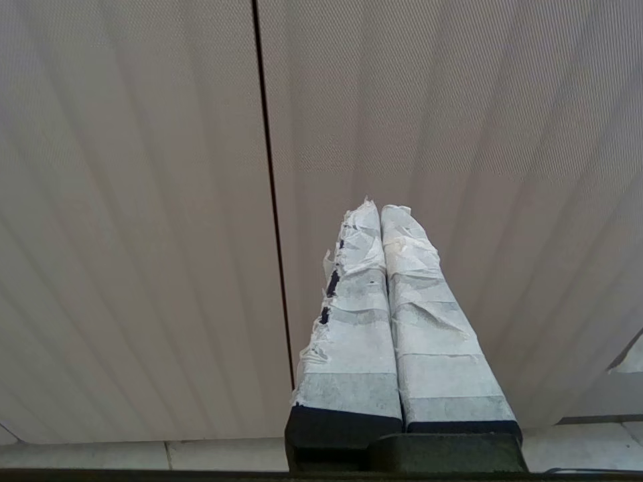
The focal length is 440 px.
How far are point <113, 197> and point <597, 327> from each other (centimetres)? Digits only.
50.1

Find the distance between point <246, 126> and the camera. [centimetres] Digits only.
28.2

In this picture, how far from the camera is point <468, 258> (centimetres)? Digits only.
38.0

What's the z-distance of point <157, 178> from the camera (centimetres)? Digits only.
30.6

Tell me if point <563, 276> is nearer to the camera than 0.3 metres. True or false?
false

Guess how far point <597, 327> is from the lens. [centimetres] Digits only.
47.1

